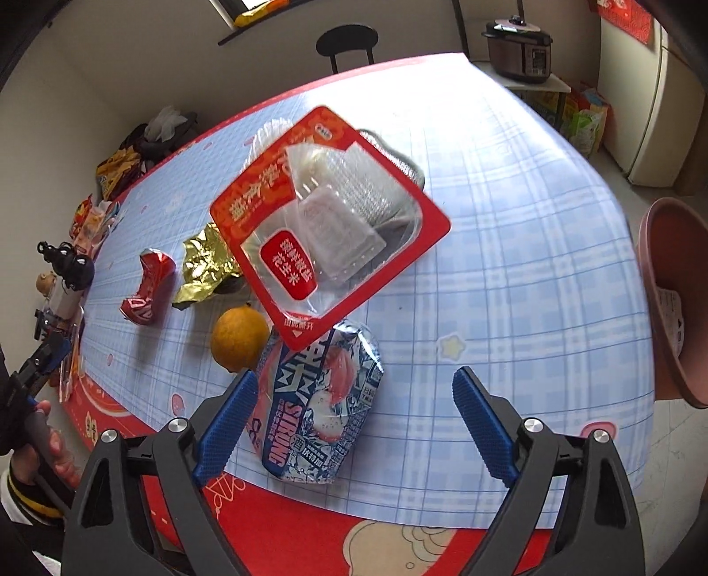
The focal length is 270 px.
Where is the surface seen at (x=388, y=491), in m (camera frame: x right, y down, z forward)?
(0.024, 0.129, 0.143)

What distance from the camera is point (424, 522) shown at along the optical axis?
12.6cm

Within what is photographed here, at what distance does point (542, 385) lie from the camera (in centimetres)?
12.8

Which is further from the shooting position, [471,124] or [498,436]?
[471,124]

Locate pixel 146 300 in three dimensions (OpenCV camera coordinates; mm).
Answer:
(-257, 7, 270)

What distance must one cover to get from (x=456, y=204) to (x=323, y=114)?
0.129 m

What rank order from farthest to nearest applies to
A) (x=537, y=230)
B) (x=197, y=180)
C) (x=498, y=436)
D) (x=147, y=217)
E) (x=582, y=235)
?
(x=147, y=217), (x=197, y=180), (x=537, y=230), (x=582, y=235), (x=498, y=436)

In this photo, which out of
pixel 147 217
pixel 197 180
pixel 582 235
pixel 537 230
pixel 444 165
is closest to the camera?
pixel 582 235

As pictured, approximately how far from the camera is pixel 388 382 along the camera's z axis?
0.572 feet

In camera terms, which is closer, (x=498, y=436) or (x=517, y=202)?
(x=498, y=436)

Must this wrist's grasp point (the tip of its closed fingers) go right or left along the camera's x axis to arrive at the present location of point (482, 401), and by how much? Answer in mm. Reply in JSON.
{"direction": "right", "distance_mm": 46}

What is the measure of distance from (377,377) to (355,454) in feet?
0.207

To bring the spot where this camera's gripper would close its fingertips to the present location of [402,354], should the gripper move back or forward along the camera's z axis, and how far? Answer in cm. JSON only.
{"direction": "forward", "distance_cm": 4.9}

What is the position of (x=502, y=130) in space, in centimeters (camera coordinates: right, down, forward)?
(15.2, -16.5, 20.7)

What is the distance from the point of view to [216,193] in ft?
1.174

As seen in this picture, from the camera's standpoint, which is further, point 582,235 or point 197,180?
point 197,180

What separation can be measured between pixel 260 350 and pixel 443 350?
5.08 inches

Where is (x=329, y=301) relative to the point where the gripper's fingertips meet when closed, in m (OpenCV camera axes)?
(-0.015, -0.032, 0.037)

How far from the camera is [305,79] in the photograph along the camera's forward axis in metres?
0.991

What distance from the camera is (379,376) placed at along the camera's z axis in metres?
0.149

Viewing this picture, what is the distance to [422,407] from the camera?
0.524 feet

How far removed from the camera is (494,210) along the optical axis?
0.621 ft

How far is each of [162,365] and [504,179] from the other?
409mm

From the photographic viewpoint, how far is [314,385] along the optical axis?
0.168 meters

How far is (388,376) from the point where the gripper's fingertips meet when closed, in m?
0.055

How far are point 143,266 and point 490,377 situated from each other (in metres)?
0.411

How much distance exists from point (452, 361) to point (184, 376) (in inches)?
10.25
